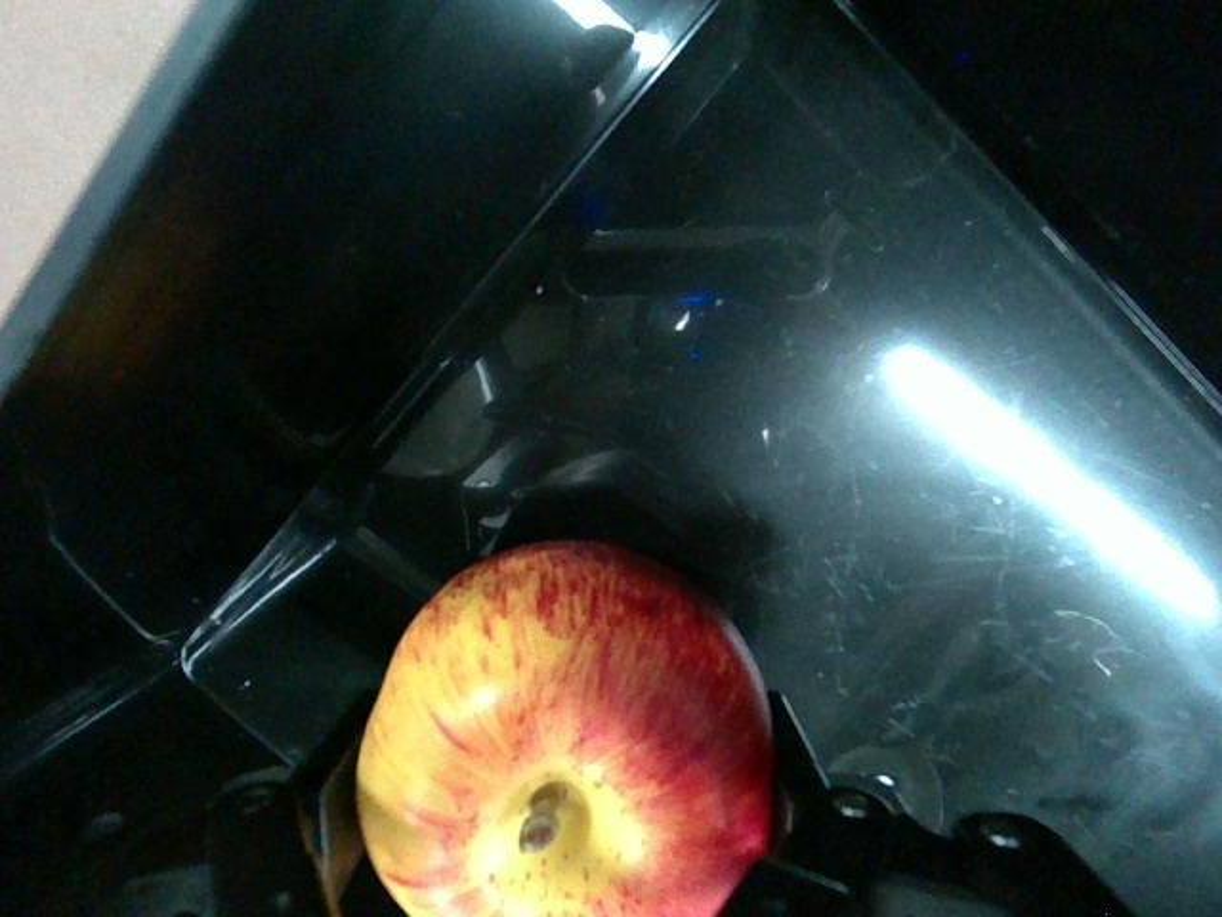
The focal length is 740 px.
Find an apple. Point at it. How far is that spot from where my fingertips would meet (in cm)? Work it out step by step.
Where the fingertips would meet: at (570, 746), depth ≈ 16.4 cm
Apple: at (566, 755), depth ≈ 11.0 cm
Forward = object depth - fingertip depth = 11.0 - 16.4 = -5.4 cm
Right of the fingertips ≈ 0.3 cm
Down from the fingertips ≈ -1.9 cm
Total distance = √(forward² + right² + down²) = √((-5.4)² + 0.3² + (-1.9)²) = 5.7 cm
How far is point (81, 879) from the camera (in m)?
0.093
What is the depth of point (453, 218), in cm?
13.1
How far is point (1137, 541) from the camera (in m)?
0.156
